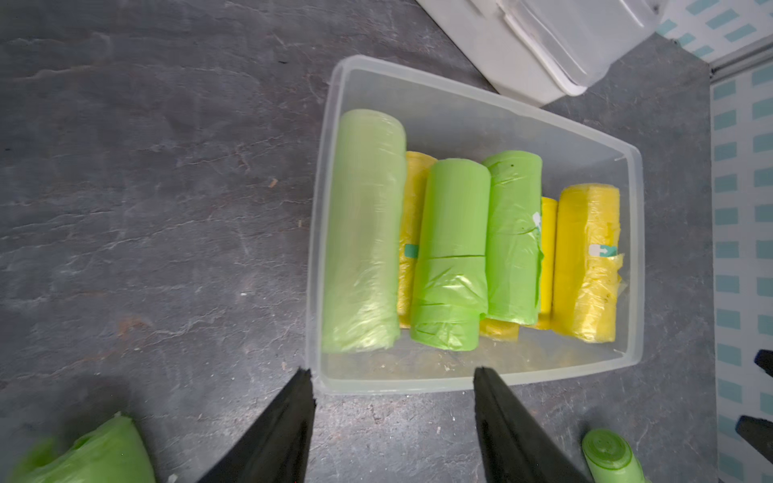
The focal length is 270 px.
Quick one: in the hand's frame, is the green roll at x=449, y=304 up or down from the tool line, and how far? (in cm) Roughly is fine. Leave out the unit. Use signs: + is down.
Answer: 3
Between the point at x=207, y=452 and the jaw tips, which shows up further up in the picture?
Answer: the jaw tips
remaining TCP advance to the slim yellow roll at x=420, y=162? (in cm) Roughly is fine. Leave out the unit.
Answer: 17
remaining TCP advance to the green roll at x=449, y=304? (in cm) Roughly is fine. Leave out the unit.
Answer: 8
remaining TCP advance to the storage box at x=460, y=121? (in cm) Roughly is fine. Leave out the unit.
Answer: 18
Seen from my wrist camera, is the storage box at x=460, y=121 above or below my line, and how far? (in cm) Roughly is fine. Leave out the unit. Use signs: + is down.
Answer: -6
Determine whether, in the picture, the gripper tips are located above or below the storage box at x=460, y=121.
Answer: below
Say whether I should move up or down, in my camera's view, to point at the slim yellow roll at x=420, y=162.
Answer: up
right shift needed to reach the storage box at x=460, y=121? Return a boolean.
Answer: true
